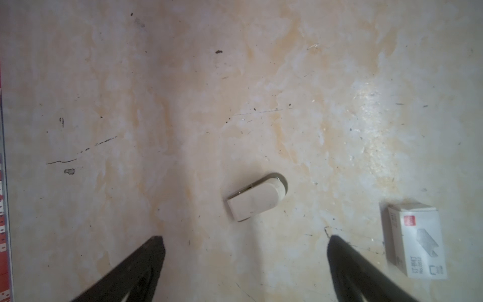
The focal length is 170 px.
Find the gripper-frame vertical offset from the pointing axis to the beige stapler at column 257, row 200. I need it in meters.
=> Down: 0.021 m
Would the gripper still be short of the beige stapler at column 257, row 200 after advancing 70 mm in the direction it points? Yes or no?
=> No
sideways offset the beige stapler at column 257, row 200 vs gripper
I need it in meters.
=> Right: 0.013 m
